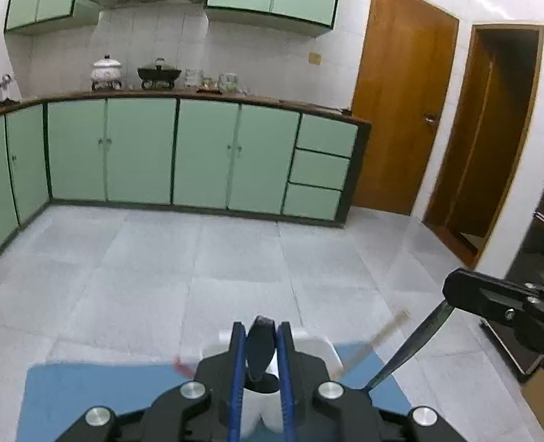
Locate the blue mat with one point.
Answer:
(58,397)

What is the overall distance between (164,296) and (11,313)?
728mm

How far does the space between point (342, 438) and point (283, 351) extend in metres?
0.046

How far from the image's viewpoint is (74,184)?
1.800 metres

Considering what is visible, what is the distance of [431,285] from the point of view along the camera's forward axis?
5.591ft

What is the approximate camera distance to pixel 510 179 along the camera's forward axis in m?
1.688

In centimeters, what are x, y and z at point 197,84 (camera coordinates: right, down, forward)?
(-45.4, -86.6, 176.4)

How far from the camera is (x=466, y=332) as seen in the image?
133.8cm

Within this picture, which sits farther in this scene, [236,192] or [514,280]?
[236,192]

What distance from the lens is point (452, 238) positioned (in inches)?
98.95

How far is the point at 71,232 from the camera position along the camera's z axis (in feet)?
5.088

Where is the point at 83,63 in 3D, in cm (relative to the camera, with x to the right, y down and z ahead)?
(-146.0, -131.1, 187.5)

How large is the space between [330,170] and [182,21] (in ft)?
5.150

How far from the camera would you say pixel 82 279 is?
1226 millimetres

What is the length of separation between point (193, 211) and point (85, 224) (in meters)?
0.721

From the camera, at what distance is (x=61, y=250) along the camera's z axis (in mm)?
1385

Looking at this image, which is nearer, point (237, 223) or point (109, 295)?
point (109, 295)

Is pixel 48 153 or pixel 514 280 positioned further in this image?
pixel 48 153

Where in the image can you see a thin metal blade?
(412, 348)
